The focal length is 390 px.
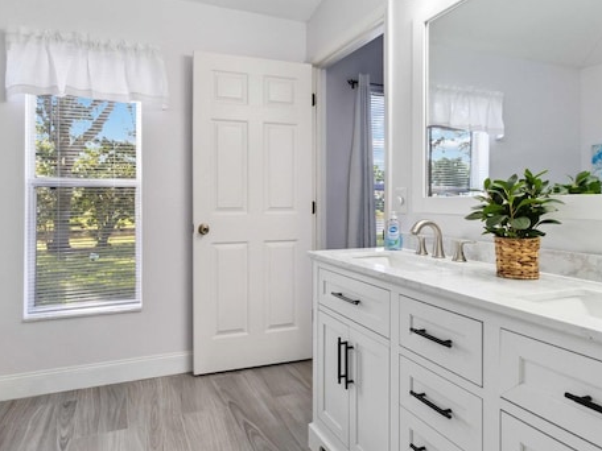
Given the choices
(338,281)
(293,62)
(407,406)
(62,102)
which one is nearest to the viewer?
(407,406)

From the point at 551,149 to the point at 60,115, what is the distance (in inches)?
97.7

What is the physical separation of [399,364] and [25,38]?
249cm

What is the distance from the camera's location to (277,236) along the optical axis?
8.93ft

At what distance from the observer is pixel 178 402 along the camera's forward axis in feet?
7.18

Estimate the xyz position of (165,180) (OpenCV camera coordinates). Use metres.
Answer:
(-0.90, -0.30, 2.49)

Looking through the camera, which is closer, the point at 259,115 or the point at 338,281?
the point at 338,281

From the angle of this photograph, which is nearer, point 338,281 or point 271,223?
point 338,281

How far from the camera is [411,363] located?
1.23 metres

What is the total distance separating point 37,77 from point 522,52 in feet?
7.71

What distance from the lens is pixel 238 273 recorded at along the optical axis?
2607 mm

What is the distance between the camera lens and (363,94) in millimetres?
3303

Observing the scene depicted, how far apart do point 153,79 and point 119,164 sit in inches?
22.7

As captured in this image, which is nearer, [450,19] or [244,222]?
[450,19]

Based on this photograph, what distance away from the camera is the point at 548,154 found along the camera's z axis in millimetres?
1399

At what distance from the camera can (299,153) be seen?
9.08 feet

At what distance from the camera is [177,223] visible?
2539 mm

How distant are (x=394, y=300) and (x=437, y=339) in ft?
0.68

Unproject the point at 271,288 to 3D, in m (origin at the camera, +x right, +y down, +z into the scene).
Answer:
(-0.21, 0.43, 2.72)

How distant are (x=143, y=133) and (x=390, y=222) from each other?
1.63 m

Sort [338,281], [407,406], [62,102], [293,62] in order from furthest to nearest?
[293,62] > [62,102] > [338,281] > [407,406]

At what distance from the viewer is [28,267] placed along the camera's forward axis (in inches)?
86.4

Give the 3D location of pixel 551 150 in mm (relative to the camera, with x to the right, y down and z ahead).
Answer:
(839, -255, 1390)
